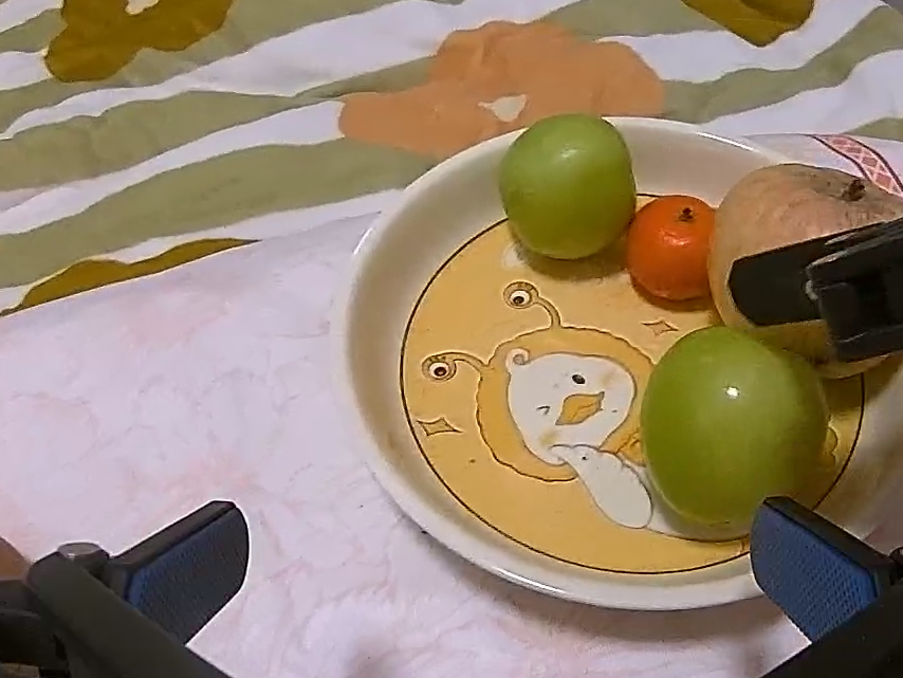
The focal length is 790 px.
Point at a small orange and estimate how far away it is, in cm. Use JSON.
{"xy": [667, 245], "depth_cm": 27.1}
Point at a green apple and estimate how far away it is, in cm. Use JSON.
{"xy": [567, 178], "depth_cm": 27.2}
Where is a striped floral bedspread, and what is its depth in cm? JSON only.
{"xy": [44, 126], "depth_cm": 68.8}
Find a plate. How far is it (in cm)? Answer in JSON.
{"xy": [473, 345], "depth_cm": 27.9}
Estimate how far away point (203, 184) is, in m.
0.622
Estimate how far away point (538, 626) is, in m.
0.219
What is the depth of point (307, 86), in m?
0.711
